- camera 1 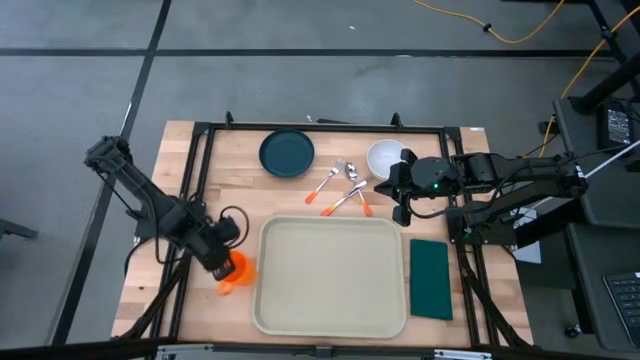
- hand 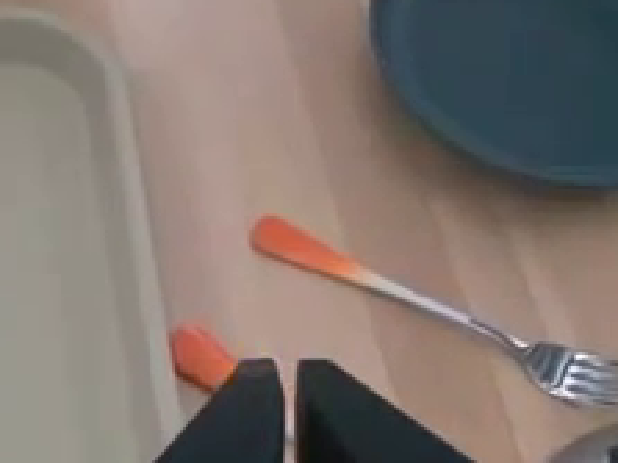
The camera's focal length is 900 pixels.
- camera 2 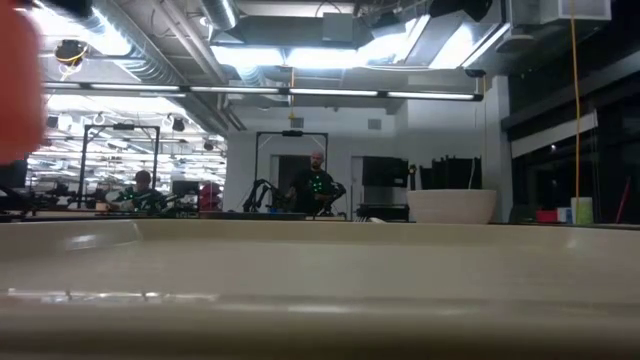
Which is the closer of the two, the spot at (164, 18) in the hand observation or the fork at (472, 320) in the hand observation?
fork at (472, 320) in the hand observation
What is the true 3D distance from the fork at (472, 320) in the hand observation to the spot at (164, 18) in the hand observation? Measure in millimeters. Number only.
240
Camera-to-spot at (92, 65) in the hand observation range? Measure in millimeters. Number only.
467
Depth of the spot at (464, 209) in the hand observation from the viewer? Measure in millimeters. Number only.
471
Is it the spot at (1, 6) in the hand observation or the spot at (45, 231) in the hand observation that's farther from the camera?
spot at (1, 6) in the hand observation
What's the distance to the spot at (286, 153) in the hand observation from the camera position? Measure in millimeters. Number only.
473
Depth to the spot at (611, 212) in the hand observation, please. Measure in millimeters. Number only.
484
